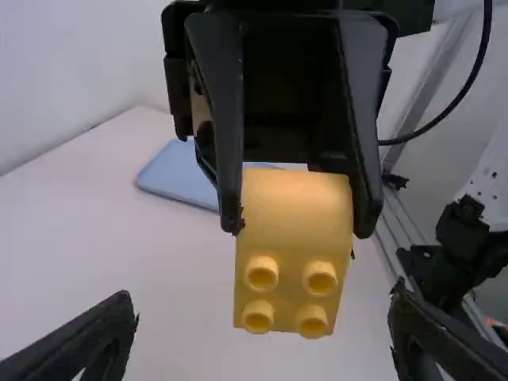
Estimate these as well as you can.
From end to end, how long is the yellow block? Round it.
5 cm
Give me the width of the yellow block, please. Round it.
3 cm
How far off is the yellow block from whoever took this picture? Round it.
8 cm
